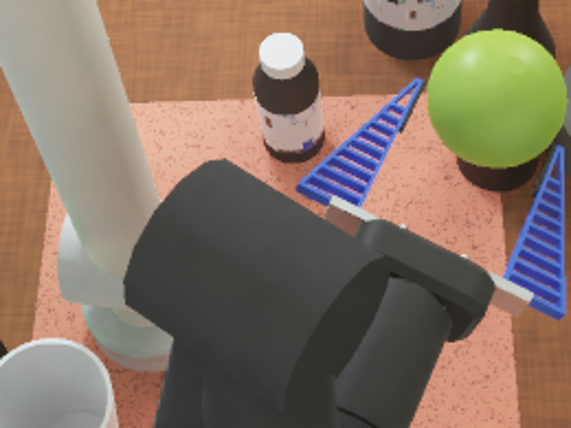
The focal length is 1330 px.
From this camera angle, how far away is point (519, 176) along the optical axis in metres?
0.944

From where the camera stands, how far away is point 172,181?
0.985 m

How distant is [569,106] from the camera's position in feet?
3.058

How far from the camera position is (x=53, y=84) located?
638 millimetres

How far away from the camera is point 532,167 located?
3.110 ft

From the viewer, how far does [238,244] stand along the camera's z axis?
52.6 centimetres
